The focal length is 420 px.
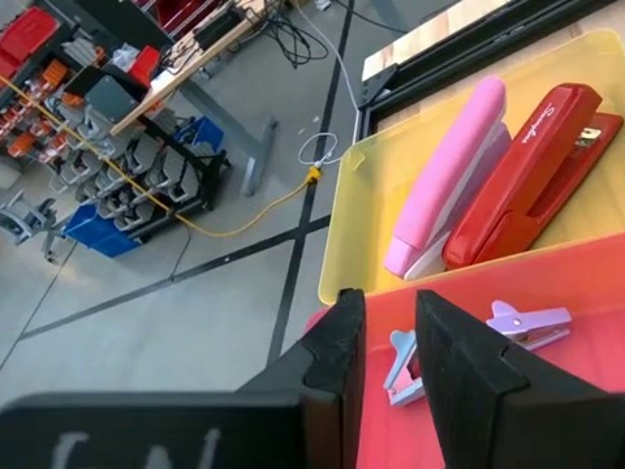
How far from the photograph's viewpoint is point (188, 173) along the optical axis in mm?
2949

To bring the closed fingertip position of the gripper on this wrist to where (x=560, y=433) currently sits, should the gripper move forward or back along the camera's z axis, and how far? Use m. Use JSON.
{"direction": "back", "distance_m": 0.066}

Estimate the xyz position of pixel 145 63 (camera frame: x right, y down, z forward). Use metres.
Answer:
(-0.914, -0.944, 2.421)

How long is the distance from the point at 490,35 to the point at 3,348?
4.584 m

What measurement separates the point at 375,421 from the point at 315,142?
2349mm

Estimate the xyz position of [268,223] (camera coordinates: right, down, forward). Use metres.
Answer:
(-0.234, -0.061, 2.384)

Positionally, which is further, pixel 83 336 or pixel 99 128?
pixel 83 336

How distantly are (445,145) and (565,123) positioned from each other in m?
0.087

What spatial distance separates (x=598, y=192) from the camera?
29.8 centimetres

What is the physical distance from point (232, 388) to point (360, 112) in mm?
1474

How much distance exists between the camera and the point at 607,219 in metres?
0.282

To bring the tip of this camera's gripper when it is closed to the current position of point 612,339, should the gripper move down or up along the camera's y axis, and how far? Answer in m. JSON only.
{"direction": "down", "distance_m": 0.045}

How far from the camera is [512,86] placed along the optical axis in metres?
0.341

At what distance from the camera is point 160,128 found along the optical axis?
279.7cm

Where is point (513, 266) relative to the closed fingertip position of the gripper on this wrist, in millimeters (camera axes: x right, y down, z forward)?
(101, -1, 136)

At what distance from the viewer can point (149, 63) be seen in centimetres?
243.8

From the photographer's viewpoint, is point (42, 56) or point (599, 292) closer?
point (599, 292)

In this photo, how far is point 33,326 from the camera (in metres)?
3.914

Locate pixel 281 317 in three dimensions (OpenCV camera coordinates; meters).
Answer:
(-0.127, 0.359, 1.847)

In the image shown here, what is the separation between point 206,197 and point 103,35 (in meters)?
1.092

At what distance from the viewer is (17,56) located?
2.253m

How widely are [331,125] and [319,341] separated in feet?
8.405

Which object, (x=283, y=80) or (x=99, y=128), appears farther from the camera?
(x=283, y=80)

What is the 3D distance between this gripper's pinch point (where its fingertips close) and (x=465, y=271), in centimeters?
16.9

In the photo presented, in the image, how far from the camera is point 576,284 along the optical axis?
0.792 ft

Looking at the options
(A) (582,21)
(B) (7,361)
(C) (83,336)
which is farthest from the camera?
(B) (7,361)

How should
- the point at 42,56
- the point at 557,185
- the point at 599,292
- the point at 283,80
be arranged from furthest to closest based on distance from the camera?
the point at 283,80 > the point at 42,56 > the point at 557,185 > the point at 599,292
